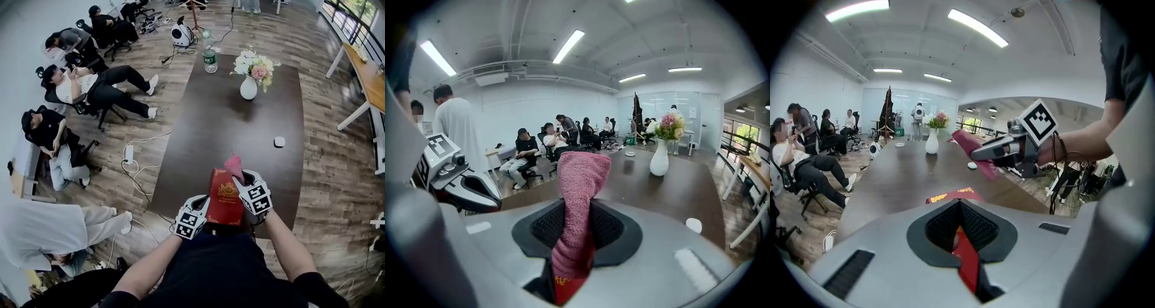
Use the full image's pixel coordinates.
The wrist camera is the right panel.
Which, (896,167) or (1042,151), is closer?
(1042,151)

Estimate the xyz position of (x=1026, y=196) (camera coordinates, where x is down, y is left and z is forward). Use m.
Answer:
(0.221, -0.347, 0.377)

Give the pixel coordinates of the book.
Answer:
[965, 262]

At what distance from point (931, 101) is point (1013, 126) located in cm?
510.9

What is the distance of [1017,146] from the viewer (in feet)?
0.560

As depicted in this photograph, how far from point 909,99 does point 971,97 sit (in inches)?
118.91

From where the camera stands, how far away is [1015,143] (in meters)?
0.170

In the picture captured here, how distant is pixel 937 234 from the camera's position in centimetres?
6.3

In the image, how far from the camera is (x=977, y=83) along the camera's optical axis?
3.425 meters

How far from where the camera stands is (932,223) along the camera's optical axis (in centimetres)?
6.1

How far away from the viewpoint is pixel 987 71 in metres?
2.763

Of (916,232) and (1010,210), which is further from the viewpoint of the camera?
(1010,210)

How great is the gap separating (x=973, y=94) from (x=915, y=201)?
179.86 inches

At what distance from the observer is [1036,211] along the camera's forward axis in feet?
0.933

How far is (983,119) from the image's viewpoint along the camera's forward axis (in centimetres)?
537.1

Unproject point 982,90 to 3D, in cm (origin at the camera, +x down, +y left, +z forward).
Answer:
(-260.3, -91.7, 323.8)

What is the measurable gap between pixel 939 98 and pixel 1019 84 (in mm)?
3827

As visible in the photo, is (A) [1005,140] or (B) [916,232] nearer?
(B) [916,232]
